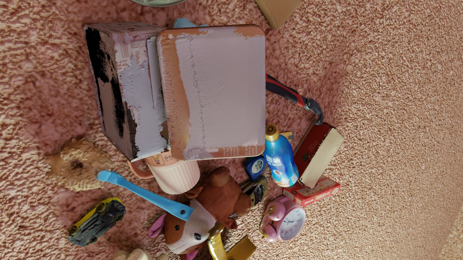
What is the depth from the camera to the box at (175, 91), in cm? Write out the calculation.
Opposite edges: (95, 90), (266, 90)
True span across the view ≈ 23.2 cm
Span in pixels = 266 − 95 = 171 px
Focal length ≈ 330 px
Depth = focal length × true span / span in pixels = 330 × 23.2 / 171 = 44.8 cm
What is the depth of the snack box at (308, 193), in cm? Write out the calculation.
Opposite edges: (282, 194), (340, 184)
True span across the view ≈ 15.8 cm
Span in pixels = √((340 − 282)² + (194 − 184)²) = 59 px
Depth = focal length × true span / span in pixels = 330 × 15.8 / 59 = 88.4 cm
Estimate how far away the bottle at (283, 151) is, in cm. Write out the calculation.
Opposite edges: (274, 124), (282, 187)
True span across the view ≈ 14.1 cm
Span in pixels = √((282 − 274)² + (187 − 124)²) = 64 px
Depth = focal length × true span / span in pixels = 330 × 14.1 / 64 = 72.7 cm
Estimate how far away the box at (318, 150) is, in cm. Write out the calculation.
Opposite edges: (334, 127), (299, 182)
True span across the view ≈ 16.9 cm
Span in pixels = √((334 − 299)² + (182 − 127)²) = 65 px
Depth = focal length × true span / span in pixels = 330 × 16.9 / 65 = 85.8 cm
